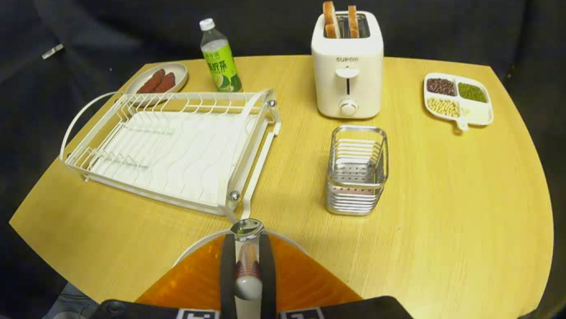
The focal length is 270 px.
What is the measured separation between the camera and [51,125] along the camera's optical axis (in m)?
0.805

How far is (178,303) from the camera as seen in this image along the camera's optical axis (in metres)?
0.079

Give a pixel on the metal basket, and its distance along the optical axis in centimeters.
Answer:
(357,168), 42.3 centimeters

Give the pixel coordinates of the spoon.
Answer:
(247,229)

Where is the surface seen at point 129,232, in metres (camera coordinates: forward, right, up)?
(0.403, -0.260, -0.155)

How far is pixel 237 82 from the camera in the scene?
59.3 cm

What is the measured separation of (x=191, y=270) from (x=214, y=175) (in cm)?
36.3

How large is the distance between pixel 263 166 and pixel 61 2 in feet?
3.560

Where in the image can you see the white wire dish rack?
(176, 149)

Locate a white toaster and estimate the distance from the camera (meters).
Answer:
(348, 65), 0.406 meters

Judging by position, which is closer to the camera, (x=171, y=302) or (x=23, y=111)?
(x=171, y=302)

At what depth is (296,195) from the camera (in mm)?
420

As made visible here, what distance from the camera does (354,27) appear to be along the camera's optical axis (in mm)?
411

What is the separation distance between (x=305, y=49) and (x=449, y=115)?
1.631ft

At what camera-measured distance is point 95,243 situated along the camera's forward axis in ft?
1.279

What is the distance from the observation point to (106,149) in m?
0.544

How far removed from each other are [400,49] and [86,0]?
1.132 metres

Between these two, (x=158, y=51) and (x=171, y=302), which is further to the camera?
(x=158, y=51)

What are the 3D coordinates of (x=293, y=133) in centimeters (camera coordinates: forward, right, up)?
(51.1, 2.0, 5.6)

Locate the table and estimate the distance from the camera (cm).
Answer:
[458, 219], 33.6 cm

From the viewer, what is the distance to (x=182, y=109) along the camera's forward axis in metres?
0.603

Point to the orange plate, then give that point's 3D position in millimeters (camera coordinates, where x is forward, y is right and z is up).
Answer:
(312, 288), at (96, 13, -59)

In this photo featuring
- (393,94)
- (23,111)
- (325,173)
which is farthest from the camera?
(23,111)
